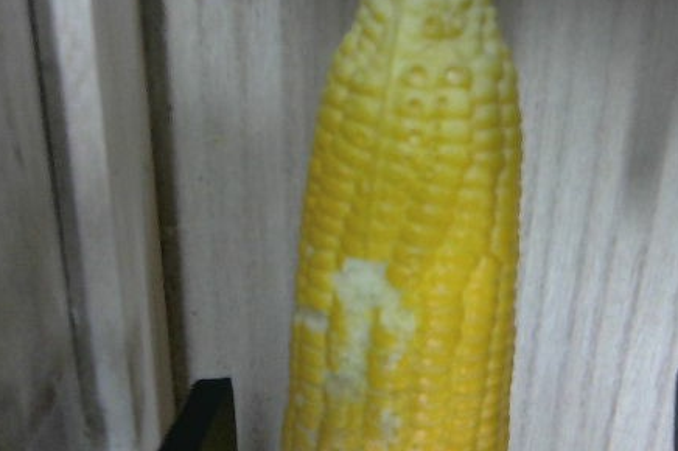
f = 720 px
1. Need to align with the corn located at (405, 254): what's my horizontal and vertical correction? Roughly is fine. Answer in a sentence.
To aim the arm at the corn located at (405, 254), jog it 0 inches left and 2 inches up.
